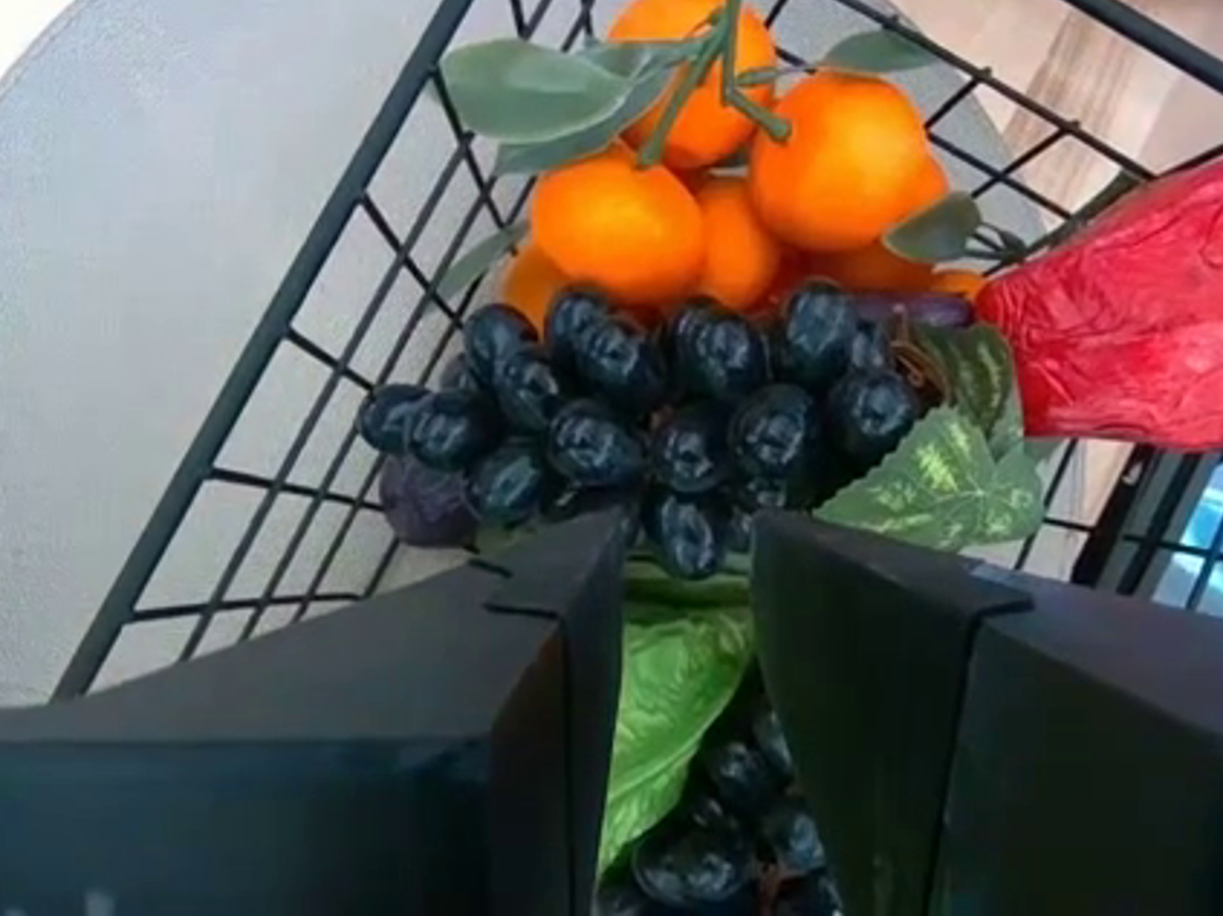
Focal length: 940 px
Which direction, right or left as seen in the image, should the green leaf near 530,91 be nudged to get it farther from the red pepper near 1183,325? Left
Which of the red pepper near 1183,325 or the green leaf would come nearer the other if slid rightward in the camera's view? The green leaf
